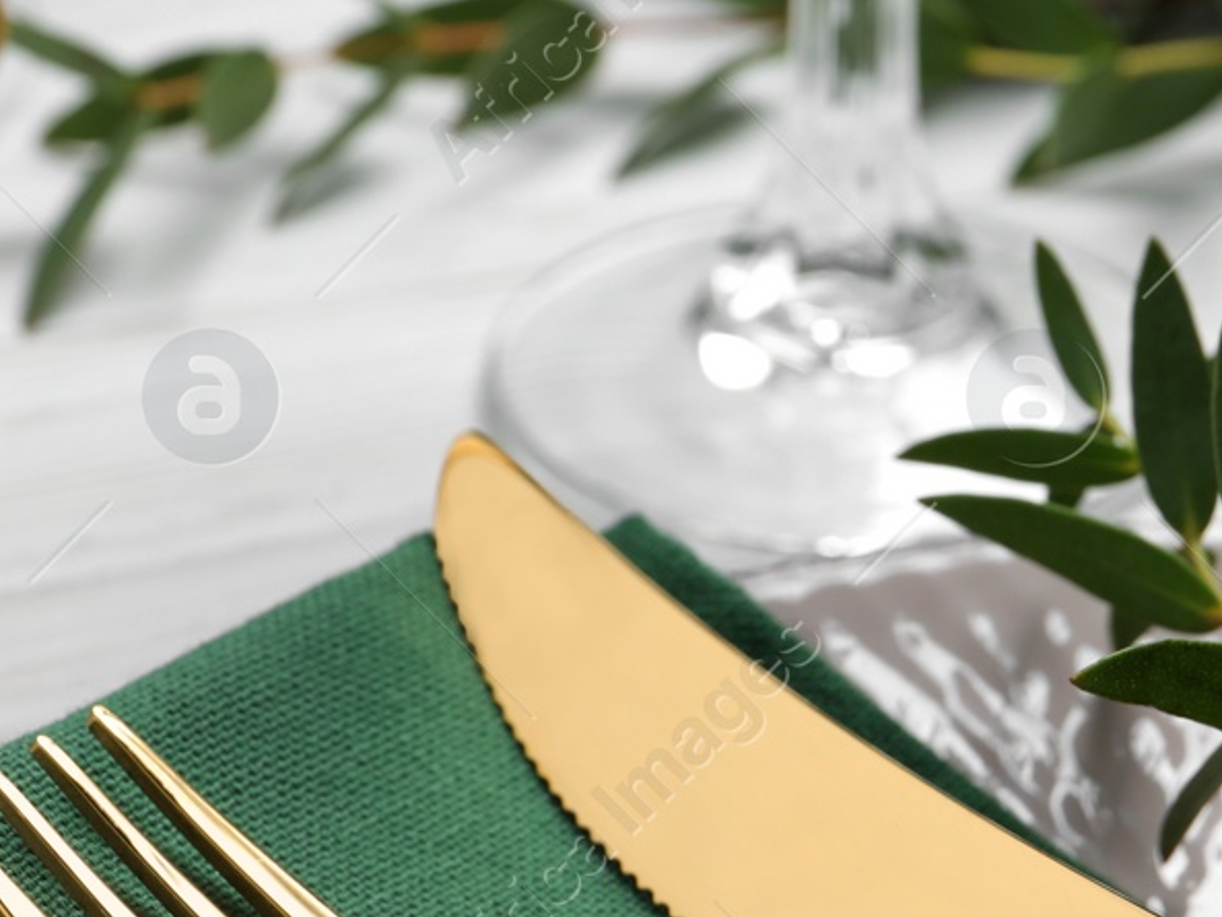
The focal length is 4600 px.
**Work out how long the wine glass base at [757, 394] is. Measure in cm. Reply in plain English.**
Best guess, 6.7 centimetres.

